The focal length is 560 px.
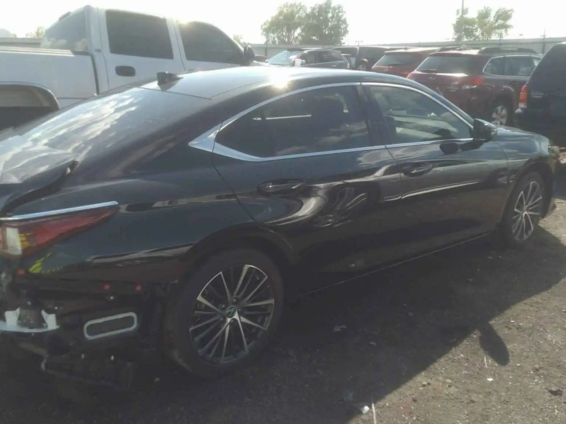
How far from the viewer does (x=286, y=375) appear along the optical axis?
10.6 ft

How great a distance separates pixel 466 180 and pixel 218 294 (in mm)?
2396

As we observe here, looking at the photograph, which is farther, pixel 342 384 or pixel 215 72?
pixel 215 72

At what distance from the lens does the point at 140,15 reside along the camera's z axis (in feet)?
23.4

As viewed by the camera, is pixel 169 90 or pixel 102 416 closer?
pixel 102 416

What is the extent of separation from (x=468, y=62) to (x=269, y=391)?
33.1 ft

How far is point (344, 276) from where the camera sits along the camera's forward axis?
12.3ft

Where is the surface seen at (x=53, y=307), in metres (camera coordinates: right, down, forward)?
(-1.04, 0.44, 2.50)

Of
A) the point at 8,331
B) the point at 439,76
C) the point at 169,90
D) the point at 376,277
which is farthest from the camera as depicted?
the point at 439,76

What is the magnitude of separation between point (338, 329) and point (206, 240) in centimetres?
136

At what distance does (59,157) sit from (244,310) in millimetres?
1298

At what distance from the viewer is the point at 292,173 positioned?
10.7ft

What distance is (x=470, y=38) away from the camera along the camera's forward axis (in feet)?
212

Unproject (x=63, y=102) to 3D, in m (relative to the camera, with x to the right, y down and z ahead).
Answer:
(-2.40, -1.20, 5.98)

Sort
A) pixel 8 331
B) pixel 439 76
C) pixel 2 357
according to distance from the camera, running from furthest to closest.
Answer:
pixel 439 76 > pixel 2 357 > pixel 8 331

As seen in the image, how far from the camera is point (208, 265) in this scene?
113 inches

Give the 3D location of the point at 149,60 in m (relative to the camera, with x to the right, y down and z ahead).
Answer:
(-1.72, -1.95, 7.07)

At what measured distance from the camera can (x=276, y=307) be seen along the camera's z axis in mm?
3292

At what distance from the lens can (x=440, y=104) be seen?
14.8ft

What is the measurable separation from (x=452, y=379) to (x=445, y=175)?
5.22ft

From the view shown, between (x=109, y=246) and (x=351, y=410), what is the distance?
1.51 metres

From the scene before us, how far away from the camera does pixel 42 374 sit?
3.07m

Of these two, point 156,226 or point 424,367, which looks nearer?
point 156,226
